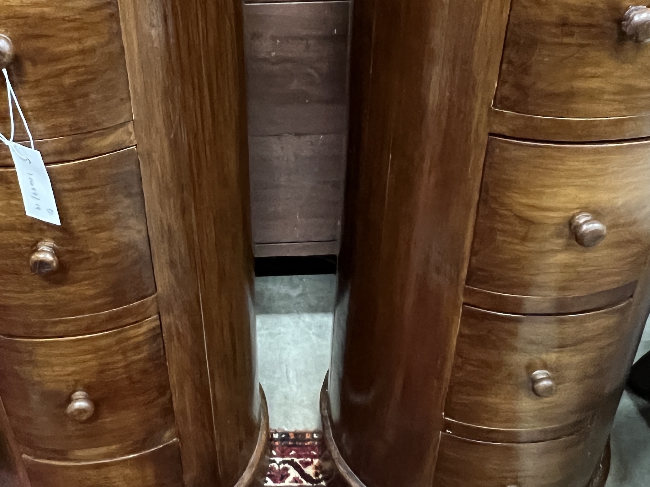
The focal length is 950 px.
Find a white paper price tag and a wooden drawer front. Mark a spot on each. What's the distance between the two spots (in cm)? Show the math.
White paper price tag: at (28, 167), depth ≈ 68.7 cm
Wooden drawer front: at (10, 3), depth ≈ 63.2 cm
Offset in the image plane ≈ 11.0 cm
Depth offset = 68.7 - 63.2 = 5.5 cm
Distance = √(offset in the image plane² + depth offset²) = √(11.0² + 5.5²) = 12.3 cm
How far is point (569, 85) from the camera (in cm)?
66.7
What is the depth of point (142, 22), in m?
0.67
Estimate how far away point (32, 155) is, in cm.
68.3
